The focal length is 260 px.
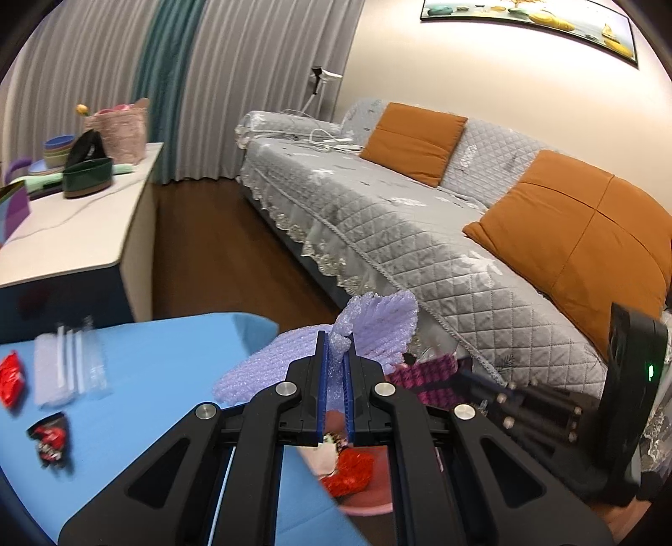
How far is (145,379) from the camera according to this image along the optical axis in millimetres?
210

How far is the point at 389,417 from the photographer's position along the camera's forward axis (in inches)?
2.65

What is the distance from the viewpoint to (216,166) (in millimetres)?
1795

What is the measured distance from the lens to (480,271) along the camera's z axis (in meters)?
0.416

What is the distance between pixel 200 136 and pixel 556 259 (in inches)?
84.86

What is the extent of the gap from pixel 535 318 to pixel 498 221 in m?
0.232

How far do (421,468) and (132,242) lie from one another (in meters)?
0.432

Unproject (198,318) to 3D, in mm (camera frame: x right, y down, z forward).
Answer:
(-186, 60, 309)

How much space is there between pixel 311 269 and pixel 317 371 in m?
0.814

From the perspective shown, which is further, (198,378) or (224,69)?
(224,69)

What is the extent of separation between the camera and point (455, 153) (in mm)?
1042

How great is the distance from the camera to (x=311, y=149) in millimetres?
1238

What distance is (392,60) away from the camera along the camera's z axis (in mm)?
1348

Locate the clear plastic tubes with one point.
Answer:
(74,366)

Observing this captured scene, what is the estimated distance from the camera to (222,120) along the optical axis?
1.587 meters

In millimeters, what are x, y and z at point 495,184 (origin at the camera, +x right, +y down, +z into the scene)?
(679, -383, 903)

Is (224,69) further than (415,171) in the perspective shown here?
Yes

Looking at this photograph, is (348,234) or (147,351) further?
(348,234)
